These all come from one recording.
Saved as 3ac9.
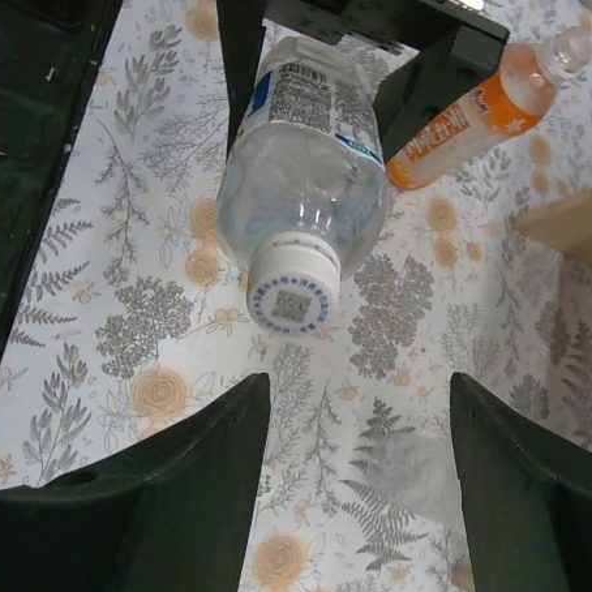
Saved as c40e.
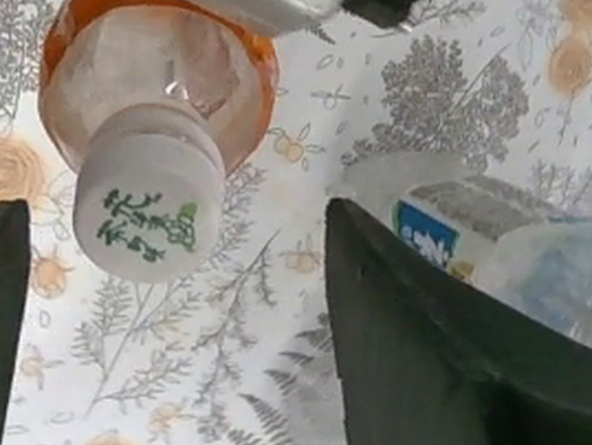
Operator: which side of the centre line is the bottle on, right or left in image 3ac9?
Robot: right
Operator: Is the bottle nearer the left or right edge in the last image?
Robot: left
